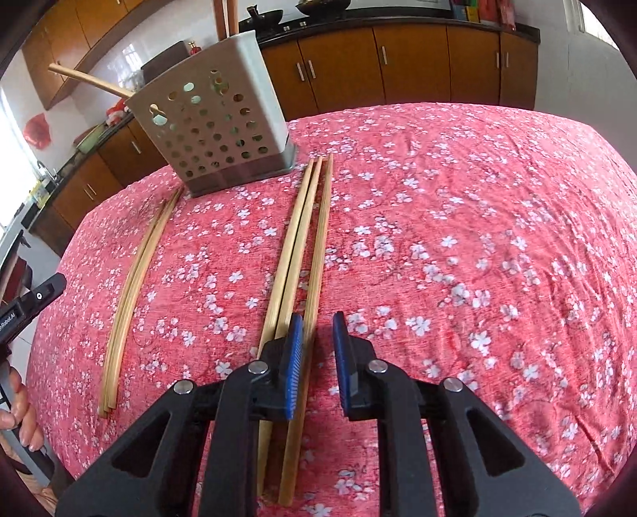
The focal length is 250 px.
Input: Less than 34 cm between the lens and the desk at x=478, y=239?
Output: Yes
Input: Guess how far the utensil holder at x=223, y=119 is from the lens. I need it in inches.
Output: 7.1 in
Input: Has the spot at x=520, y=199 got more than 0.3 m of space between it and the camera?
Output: No
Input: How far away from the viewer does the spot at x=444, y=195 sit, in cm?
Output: 16.8 cm
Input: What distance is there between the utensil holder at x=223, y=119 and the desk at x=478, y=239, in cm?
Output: 22.2 cm
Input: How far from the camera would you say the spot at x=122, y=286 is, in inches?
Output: 7.9 in
